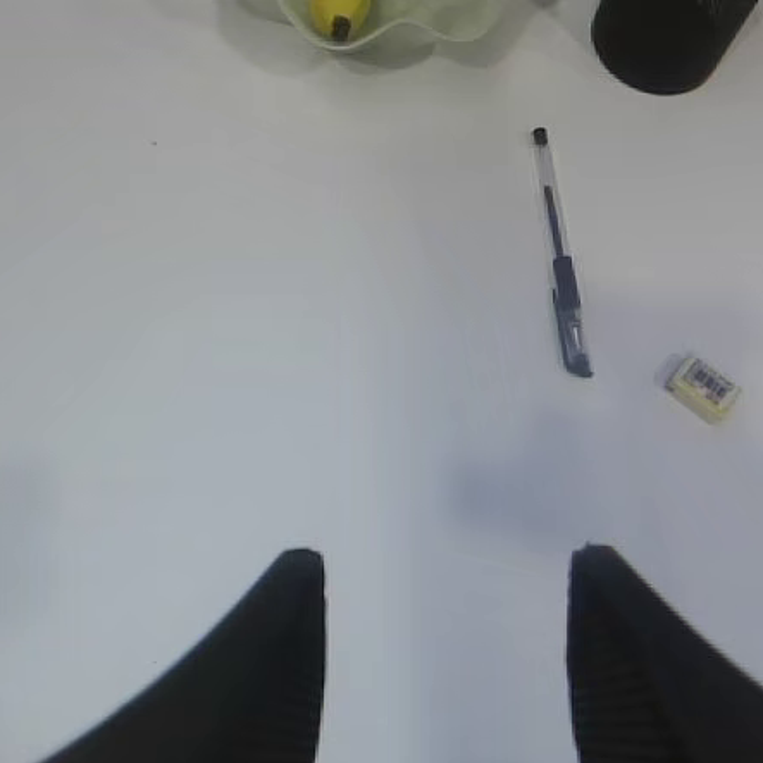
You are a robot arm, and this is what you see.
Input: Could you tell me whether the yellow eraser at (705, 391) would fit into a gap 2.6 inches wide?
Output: Yep.
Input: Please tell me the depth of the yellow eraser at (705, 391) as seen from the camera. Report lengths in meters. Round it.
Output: 0.43 meters or so.
